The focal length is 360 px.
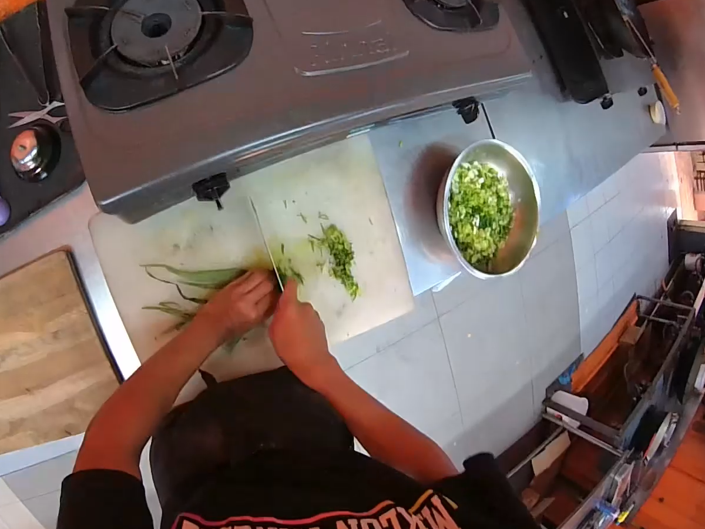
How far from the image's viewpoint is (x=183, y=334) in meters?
0.453

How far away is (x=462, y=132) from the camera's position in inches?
26.63

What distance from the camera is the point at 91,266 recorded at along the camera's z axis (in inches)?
17.33

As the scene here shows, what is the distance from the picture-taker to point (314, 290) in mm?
578

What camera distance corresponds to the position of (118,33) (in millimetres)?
293

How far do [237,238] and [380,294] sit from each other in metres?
0.260

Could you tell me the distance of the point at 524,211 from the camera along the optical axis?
0.692 m

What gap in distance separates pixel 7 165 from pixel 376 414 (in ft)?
2.175

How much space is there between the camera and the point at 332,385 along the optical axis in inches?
17.23

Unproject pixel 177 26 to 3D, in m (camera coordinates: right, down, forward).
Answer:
(-0.194, -0.280, 0.316)

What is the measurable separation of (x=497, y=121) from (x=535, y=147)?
135mm

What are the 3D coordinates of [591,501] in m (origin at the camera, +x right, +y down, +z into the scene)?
(1.369, 1.271, 1.336)

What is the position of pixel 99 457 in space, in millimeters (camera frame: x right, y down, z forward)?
(-230, 179, 237)

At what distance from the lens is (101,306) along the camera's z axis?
45.4 centimetres

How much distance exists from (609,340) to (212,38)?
3.268 m

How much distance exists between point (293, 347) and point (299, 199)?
23.0 centimetres

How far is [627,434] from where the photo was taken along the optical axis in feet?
5.047

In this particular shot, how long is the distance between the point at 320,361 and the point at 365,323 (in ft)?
0.591

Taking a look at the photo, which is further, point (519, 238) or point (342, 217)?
point (519, 238)
